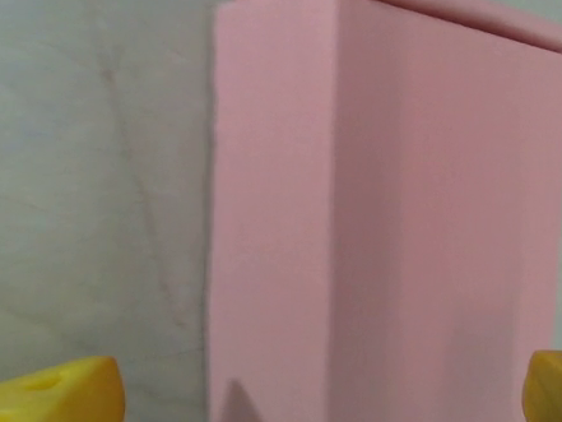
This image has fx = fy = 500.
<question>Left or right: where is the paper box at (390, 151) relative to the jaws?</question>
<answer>Right, that's it.</answer>
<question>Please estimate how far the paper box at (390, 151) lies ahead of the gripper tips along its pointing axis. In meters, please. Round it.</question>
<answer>About 0.03 meters.</answer>
